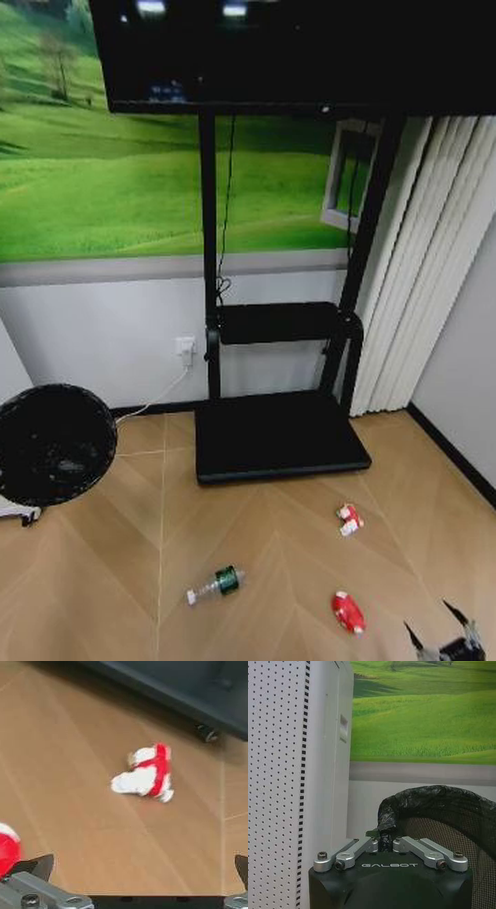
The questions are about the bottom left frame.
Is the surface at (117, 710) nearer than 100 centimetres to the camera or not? yes
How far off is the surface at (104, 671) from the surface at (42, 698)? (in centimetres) Roughly 12.0 centimetres in a straight line.
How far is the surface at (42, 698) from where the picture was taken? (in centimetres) About 66.2 centimetres from the camera.
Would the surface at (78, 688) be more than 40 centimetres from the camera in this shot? yes
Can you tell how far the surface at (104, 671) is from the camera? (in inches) I'd estimate 26.8 inches.
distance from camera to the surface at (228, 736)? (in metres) Looks like 0.822 metres.
